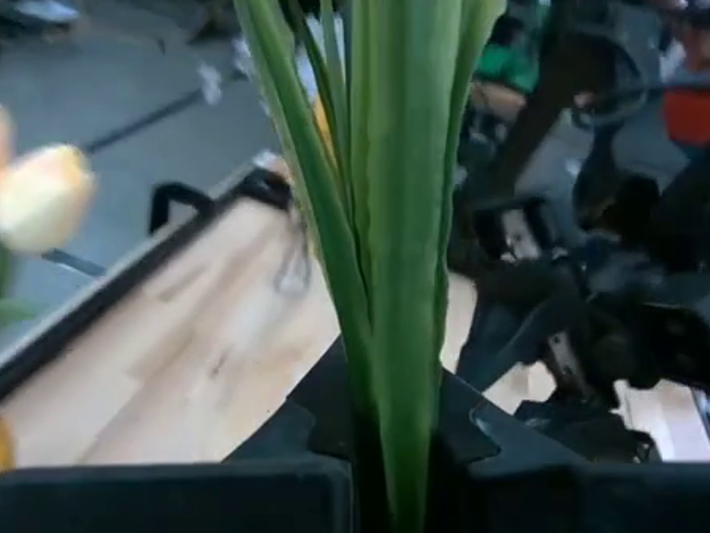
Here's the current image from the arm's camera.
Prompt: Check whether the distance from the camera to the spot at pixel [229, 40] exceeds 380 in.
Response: no

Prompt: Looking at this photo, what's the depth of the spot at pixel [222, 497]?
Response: Approximately 0.035 m.

